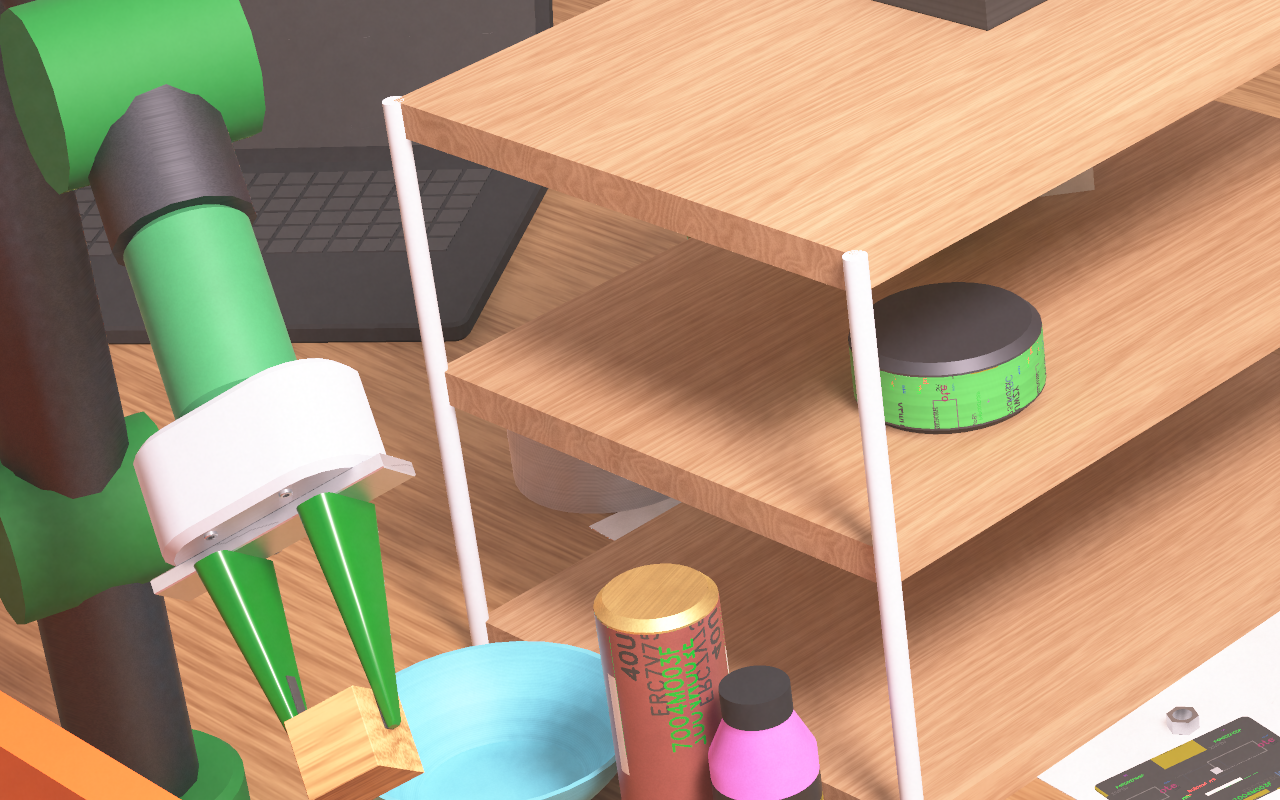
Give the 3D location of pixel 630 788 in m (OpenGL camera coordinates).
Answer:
(-0.004, -0.166, -1.599)

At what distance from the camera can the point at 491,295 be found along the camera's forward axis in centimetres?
215.2

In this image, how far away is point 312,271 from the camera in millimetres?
2181

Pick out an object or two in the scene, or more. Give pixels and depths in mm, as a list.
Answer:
- can [956,357]: 1608 mm
- bottle [762,741]: 1545 mm

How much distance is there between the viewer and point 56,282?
5.053ft

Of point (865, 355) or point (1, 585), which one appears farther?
point (1, 585)

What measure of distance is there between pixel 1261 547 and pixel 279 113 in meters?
0.796

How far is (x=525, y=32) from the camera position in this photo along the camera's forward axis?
2.278 meters

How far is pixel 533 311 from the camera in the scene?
2127 millimetres

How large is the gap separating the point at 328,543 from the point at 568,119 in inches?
14.51

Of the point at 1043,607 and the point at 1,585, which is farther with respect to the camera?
the point at 1043,607

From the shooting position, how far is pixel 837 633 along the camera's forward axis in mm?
1748

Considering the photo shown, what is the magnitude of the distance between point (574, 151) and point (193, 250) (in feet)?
0.925

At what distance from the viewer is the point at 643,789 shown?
159.3 cm

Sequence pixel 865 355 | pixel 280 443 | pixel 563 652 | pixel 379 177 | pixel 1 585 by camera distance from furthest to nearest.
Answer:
pixel 379 177, pixel 563 652, pixel 1 585, pixel 865 355, pixel 280 443

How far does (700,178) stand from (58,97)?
0.307 meters

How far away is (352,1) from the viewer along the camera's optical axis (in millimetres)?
2301

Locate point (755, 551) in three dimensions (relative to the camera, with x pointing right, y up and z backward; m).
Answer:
(0.056, -0.074, -1.824)
